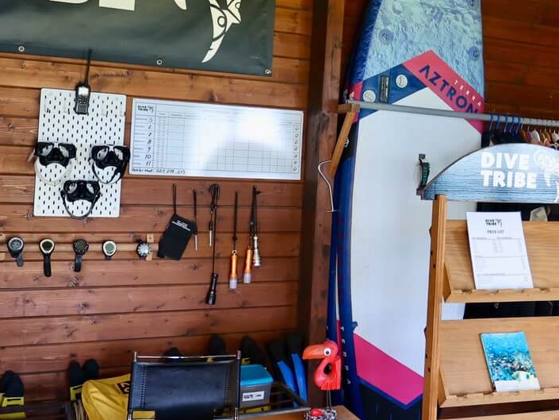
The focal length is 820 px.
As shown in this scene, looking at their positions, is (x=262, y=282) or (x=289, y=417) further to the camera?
(x=262, y=282)

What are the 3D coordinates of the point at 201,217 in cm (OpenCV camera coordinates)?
(-32, 3, 365)

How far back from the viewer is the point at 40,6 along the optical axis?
10.9ft

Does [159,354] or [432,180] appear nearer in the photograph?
[432,180]

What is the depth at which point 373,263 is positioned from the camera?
371 cm

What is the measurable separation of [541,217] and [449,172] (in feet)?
2.57

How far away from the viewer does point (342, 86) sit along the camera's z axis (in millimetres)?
3781

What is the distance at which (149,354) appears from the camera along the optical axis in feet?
12.0

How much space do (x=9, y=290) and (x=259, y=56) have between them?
1.38 meters

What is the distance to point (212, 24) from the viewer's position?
3548 mm

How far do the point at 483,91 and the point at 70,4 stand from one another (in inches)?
75.5

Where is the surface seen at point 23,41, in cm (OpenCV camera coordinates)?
(-96, -65, 333)

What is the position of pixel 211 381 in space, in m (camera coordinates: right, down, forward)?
(-0.20, 0.53, 2.67)

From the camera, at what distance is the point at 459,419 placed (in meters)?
2.70

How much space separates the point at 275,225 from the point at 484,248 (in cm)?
132

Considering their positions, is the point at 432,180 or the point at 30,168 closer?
the point at 432,180

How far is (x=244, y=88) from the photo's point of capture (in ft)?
12.0

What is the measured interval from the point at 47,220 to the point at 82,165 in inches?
9.9

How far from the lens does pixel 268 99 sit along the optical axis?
12.2ft

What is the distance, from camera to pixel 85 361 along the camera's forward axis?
11.6 ft

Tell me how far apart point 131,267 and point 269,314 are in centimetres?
67
